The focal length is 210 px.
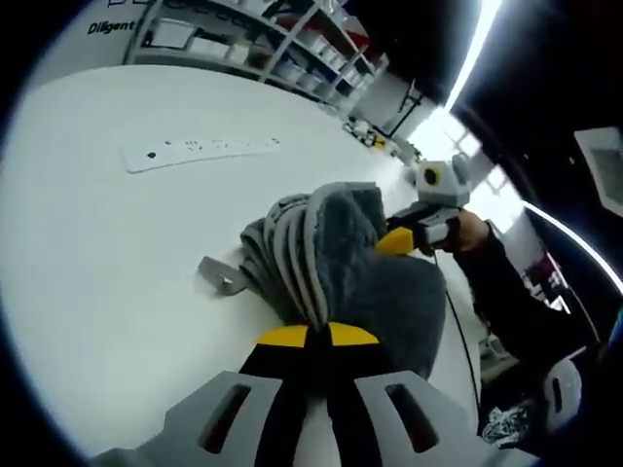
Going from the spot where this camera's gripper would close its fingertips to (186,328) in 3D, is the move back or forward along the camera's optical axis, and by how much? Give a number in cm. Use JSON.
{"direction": "back", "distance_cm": 2.8}

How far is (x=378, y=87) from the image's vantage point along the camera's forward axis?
14.261 ft

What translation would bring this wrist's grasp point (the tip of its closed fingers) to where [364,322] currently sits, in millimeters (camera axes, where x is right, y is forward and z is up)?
(36, 4, -10)

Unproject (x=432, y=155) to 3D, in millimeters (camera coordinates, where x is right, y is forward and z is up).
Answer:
(3108, 4556, 2056)

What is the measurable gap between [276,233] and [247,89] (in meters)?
0.700

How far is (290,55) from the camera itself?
2.313m

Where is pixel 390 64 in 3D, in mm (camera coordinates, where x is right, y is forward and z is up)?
(1990, 3813, 4427)

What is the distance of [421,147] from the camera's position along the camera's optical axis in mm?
4614

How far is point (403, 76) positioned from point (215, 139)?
5.969 metres

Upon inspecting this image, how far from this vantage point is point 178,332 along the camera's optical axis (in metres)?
0.091

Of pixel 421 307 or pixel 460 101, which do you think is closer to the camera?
pixel 421 307

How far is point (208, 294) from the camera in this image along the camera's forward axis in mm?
120

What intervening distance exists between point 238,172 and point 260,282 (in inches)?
5.80

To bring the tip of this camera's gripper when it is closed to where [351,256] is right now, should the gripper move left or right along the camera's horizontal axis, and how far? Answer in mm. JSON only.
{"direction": "right", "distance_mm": 29}

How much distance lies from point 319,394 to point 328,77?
14.381 feet

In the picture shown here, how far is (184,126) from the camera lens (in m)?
0.222

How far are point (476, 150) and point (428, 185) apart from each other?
5928 mm

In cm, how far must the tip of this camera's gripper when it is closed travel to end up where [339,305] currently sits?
1.9

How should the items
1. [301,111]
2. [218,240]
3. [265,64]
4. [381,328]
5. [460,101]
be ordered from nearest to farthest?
[381,328] < [218,240] < [301,111] < [265,64] < [460,101]

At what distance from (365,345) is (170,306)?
0.369ft

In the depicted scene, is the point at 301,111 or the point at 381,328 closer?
the point at 381,328

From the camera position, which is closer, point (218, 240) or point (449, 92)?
point (218, 240)

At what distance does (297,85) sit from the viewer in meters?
2.446

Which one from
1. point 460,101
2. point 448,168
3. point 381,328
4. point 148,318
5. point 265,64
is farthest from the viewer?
point 460,101

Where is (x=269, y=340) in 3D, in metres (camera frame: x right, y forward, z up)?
(-0.022, 0.088, -0.052)

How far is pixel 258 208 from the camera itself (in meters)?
0.204

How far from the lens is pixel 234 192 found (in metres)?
0.199
